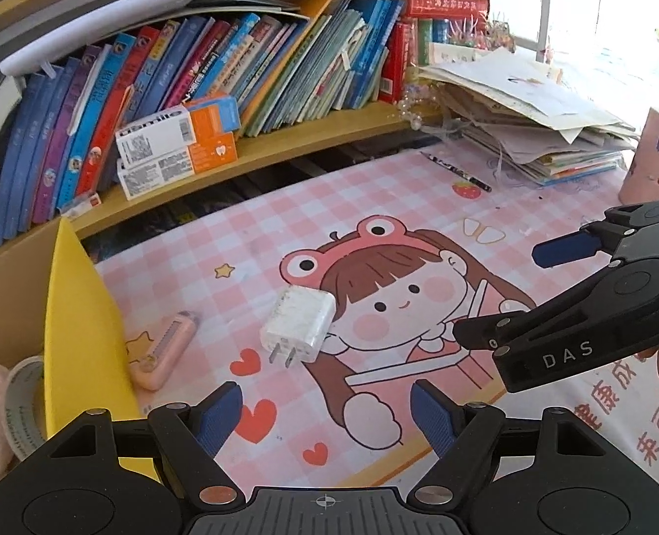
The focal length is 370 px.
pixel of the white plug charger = (x=298, y=317)
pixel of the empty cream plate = Not visible.
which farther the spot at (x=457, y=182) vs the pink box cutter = The spot at (x=457, y=182).
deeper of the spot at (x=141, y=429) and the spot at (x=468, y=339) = The spot at (x=468, y=339).
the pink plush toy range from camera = Not in this picture.
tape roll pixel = (x=23, y=412)
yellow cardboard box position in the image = (x=80, y=323)
